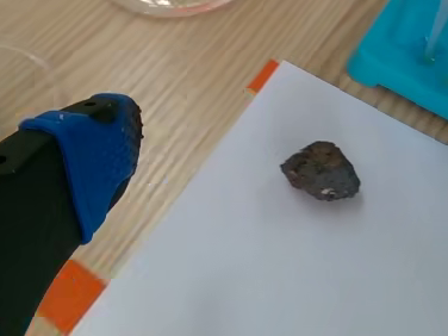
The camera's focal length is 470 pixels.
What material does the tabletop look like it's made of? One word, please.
Wood
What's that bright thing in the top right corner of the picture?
A turquoise plastic object
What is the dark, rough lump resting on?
A white sheet of paper
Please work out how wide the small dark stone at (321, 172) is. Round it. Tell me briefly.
The small dark stone at (321, 172): about 2 centimetres.
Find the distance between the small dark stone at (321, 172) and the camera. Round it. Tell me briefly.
Looks like 16 centimetres.
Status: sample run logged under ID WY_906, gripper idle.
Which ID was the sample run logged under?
WY_906
